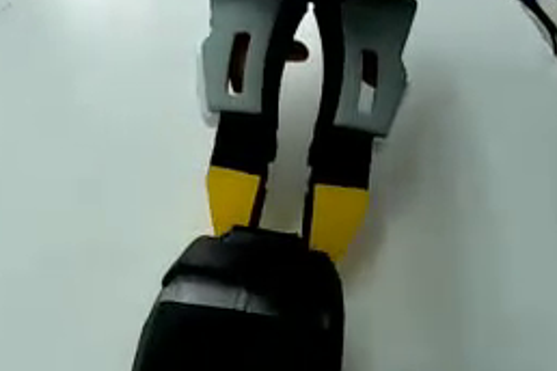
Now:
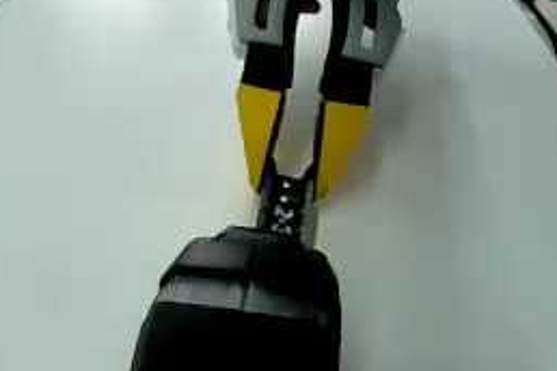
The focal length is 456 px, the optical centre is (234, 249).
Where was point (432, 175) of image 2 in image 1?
[432, 175]
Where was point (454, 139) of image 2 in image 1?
[454, 138]
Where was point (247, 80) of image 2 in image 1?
moved
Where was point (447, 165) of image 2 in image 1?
[448, 164]
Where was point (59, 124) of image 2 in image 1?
[61, 129]
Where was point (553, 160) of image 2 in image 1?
[554, 157]
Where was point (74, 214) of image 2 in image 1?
[76, 218]
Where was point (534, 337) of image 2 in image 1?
[536, 335]
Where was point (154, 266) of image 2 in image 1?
[155, 268]
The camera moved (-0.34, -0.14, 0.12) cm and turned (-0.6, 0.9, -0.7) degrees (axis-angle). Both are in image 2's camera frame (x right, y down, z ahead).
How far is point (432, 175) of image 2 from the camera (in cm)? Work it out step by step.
Same point in image 1: (432, 175)
Lens distortion: too large to triangulate
Estimated depth ≈ 24.0 cm
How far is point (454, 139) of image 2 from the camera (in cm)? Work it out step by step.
Same point in image 1: (454, 138)
Lens distortion: too large to triangulate
Estimated depth ≈ 25.9 cm
